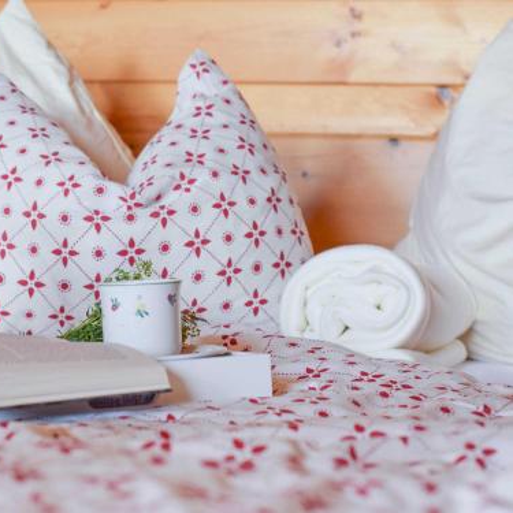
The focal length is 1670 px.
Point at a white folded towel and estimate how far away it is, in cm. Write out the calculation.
Pixel: (378, 305)
Endpoints: (285, 289), (471, 323)
Size in pixels = √((471 − 285)² + (323 − 289)²) = 189 px
True size ≈ 22.8 cm
Depth = focal length × true size ÷ size in pixels = 1670 × 22.8 ÷ 189 = 201.5 cm
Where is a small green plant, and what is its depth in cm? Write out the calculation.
Pixel: (96, 311)
Endpoints: (60, 335), (196, 313)
Size in pixels = √((196 − 60)² + (335 − 313)²) = 138 px
True size ≈ 13.9 cm
Depth = focal length × true size ÷ size in pixels = 1670 × 13.9 ÷ 138 = 168.2 cm
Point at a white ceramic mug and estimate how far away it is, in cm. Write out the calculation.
Pixel: (142, 315)
Endpoints: (100, 296), (179, 331)
Size in pixels = √((179 − 100)² + (331 − 296)²) = 86 px
True size ≈ 8.2 cm
Depth = focal length × true size ÷ size in pixels = 1670 × 8.2 ÷ 86 = 159.2 cm
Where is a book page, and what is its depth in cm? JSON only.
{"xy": [22, 367], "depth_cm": 138.9}
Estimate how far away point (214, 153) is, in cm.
214.7
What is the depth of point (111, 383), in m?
1.427
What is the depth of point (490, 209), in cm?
207.2
